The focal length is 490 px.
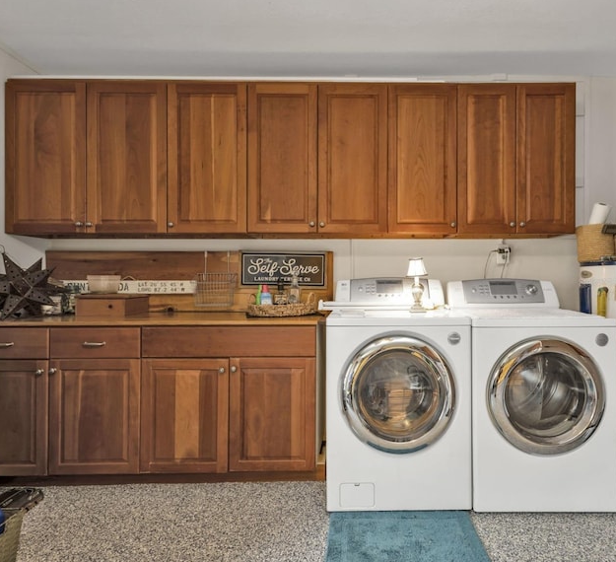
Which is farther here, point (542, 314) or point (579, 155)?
point (579, 155)

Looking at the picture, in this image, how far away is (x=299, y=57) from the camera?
284 cm

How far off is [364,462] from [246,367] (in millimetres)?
742

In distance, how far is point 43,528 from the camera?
6.94ft

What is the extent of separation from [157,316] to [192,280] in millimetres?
439

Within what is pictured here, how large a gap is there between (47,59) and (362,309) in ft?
7.83

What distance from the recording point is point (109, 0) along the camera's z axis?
2.27 m

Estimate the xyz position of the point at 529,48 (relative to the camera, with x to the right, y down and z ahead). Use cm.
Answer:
(125, -131, 275)

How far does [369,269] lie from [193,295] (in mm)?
1147

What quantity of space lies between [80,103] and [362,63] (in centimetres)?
166

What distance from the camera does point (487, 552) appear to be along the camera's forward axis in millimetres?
1927

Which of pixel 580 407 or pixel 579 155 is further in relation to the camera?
pixel 579 155

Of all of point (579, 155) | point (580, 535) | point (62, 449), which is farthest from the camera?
point (579, 155)

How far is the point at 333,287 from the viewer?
10.3 feet

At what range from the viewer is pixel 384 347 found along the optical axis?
224 centimetres

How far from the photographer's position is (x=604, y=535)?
6.72 ft

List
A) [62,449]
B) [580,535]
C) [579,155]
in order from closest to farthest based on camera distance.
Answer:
[580,535] → [62,449] → [579,155]

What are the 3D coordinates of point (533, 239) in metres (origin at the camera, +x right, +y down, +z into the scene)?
(1.46, -0.27, 3.15)

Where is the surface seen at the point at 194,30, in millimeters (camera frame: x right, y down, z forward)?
(-593, -1311, 2539)

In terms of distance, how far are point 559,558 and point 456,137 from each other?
2116 millimetres

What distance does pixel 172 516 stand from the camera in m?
2.22

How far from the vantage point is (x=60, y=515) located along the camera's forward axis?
2.24m
